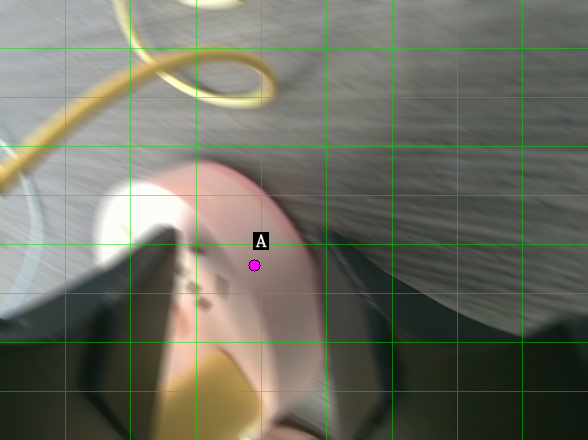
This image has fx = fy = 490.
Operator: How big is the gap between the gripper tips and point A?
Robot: It's 0.010 m.
